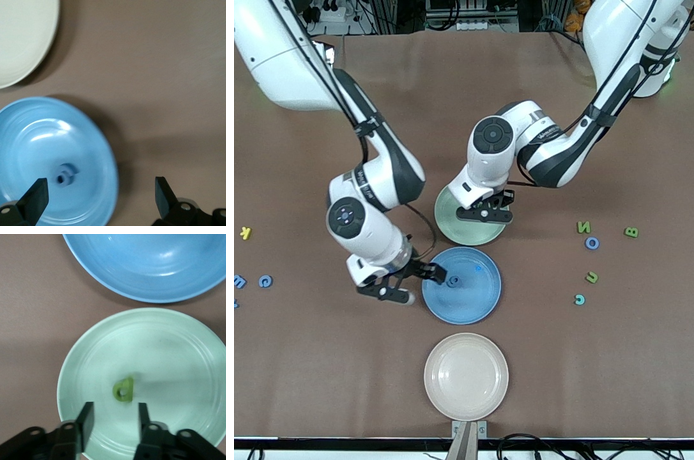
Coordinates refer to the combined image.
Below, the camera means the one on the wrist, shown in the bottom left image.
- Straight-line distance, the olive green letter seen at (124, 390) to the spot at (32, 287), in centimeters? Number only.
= 15
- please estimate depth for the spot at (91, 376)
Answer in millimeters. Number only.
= 213
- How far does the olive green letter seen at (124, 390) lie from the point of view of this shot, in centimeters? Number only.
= 21
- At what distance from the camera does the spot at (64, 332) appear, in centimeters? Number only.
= 21
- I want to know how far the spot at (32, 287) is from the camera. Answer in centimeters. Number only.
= 21
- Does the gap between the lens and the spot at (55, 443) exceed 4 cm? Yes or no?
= Yes.
